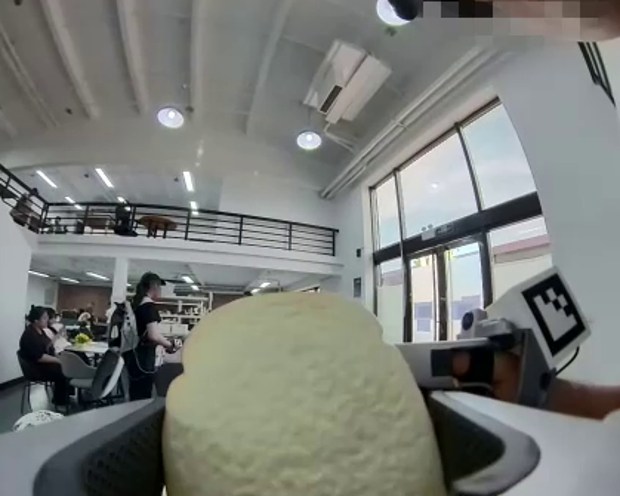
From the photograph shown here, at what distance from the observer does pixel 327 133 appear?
4824 millimetres

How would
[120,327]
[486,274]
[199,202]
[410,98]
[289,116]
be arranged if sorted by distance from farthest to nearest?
1. [199,202]
2. [289,116]
3. [410,98]
4. [486,274]
5. [120,327]

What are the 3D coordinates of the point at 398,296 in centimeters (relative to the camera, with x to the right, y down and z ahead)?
(178.9, 93.3, 424.2)

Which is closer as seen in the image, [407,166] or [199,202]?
[407,166]

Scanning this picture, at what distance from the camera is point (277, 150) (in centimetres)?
612.5

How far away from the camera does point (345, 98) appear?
12.861ft

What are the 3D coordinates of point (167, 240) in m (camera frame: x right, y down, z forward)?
(-3.049, -0.255, 4.339)

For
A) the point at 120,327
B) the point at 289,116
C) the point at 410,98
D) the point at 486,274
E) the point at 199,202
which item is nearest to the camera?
the point at 120,327

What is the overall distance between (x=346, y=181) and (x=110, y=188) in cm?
775.0

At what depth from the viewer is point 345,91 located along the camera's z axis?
12.342ft

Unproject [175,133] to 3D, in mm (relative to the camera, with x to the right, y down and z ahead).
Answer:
(-3455, -3155, 5191)

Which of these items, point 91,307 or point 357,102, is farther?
point 91,307

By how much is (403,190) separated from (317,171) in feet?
8.960

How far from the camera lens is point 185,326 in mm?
4169

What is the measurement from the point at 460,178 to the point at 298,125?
12.807 feet

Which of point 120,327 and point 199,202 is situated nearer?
point 120,327

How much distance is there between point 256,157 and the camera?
19.279ft

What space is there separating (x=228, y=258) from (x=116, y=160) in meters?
4.239

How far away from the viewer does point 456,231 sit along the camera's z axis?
3.256 metres

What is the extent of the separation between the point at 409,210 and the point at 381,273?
146.3 centimetres

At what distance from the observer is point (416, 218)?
4161 millimetres

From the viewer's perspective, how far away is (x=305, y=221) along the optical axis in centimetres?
610.2

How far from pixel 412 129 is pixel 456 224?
1.972 metres
